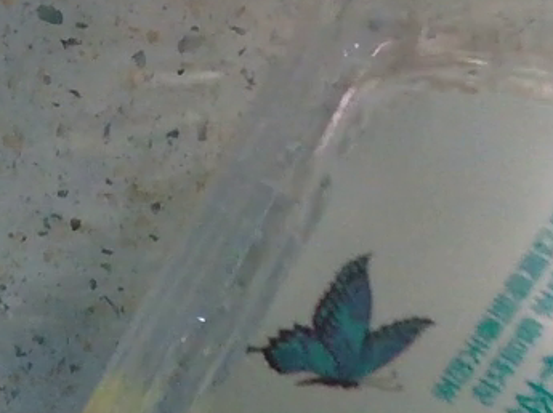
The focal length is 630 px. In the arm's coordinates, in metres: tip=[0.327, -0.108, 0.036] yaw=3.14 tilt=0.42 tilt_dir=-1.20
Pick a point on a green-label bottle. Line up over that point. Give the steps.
Green-label bottle: at (491, 242)
Spot straight below the gripper: (312, 316)
Gap right in the image ~ 0.023 m
Gap up in the image ~ 0.028 m
Image right, in the arm's axes = (cos(yaw), sin(yaw)) = (cos(3.14), sin(3.14)) = (-1.000, 0.002)
Image up, in the arm's axes = (-sin(yaw), cos(yaw)) = (-0.002, -1.000)
Move = gap right * image right + gap up * image up = 0.023 * (-1.000, 0.002) + 0.028 * (-0.002, -1.000) = (-0.023, -0.028) m
New position = tip + move = (0.327, -0.108) + (-0.023, -0.028) = (0.304, -0.136) m
Length of the move = sqrt((-0.023)**2 + (-0.028)**2) = 0.036 m
Lined up already (within 0.02 m)? 0.036 >= 0.02, so no
